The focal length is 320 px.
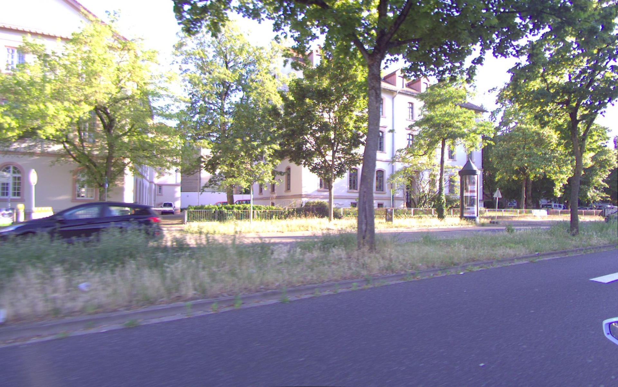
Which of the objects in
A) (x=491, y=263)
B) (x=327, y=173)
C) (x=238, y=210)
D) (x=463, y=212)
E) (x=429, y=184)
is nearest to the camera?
(x=491, y=263)

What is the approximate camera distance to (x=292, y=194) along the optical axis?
3139 cm

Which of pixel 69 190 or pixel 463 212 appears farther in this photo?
pixel 463 212

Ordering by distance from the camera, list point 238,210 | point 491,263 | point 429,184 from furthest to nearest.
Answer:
point 429,184 → point 238,210 → point 491,263

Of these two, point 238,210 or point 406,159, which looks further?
point 406,159

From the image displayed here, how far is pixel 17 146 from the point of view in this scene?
68.2ft

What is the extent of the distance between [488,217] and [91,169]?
1280 inches

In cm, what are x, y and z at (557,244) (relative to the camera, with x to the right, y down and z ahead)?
(740, 140, 953)

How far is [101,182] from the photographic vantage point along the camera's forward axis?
806 inches

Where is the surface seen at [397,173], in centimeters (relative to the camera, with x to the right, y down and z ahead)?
(943, -234, 3478)

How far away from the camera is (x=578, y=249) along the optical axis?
31.4 feet

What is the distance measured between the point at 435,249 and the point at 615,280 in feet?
10.9

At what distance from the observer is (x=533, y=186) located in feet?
152

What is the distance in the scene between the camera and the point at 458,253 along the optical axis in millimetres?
7344

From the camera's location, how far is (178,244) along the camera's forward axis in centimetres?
621

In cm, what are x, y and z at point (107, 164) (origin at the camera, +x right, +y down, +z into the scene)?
(-1313, -192, 2047)

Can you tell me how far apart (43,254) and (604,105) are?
691 inches

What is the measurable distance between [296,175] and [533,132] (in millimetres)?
27303

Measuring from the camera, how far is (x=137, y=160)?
22.1 m

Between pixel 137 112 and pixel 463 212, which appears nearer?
pixel 137 112

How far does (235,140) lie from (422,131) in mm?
14308

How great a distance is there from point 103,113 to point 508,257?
21830 mm

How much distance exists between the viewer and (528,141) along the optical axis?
35583 mm
